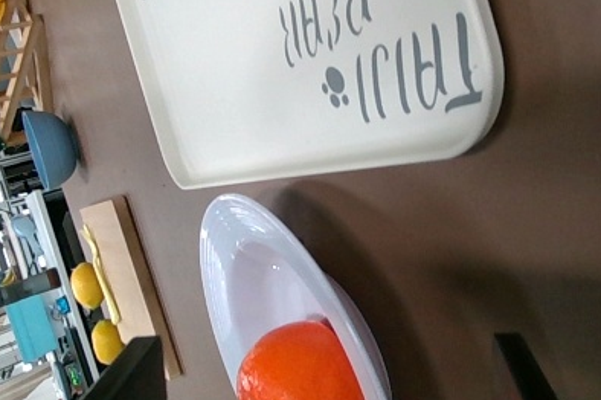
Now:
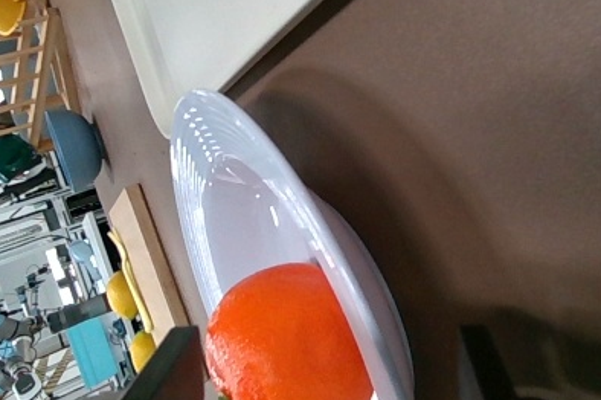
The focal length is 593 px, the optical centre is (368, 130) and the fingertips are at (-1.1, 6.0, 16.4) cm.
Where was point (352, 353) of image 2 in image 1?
[351, 394]
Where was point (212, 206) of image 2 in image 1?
[234, 273]
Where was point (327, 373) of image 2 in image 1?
out of view
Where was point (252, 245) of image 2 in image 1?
[264, 300]
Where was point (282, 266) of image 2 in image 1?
[298, 325]
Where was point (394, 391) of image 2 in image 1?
out of view
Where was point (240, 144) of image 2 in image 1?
[267, 236]
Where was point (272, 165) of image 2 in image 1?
[296, 256]
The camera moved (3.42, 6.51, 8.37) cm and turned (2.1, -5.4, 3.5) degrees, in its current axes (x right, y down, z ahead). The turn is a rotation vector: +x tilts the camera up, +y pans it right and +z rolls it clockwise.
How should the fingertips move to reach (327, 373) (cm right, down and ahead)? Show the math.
Same point in image 1: out of view, so can't triangulate
Depth ≈ 20.2 cm
Right of the camera = (x − centre x) × depth ÷ focal length = (327 − 368) × 20.2 ÷ 593 = -1.4 cm
Down from the camera = (y − centre y) × depth ÷ focal length = (373 − 130) × 20.2 ÷ 593 = 8.3 cm
From the fingertips = (right, down, depth) − fingertips = (-1.4, 8.3, 20.2) − (-1.1, 6.0, 16.4) = (-0.3, 2.3, 3.8) cm
Would closing now pinch that exact spot? no
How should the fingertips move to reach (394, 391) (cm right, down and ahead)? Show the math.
Same point in image 1: out of view, so can't triangulate
Depth ≈ 15.6 cm
Right of the camera = (x − centre x) × depth ÷ focal length = (394 − 368) × 15.6 ÷ 593 = 0.7 cm
Down from the camera = (y − centre y) × depth ÷ focal length = (391 − 130) × 15.6 ÷ 593 = 6.9 cm
From the fingertips = (right, down, depth) − fingertips = (0.7, 6.9, 15.6) − (-1.1, 6.0, 16.4) = (1.8, 0.9, -0.8) cm
Would closing now pinch that exact spot? yes
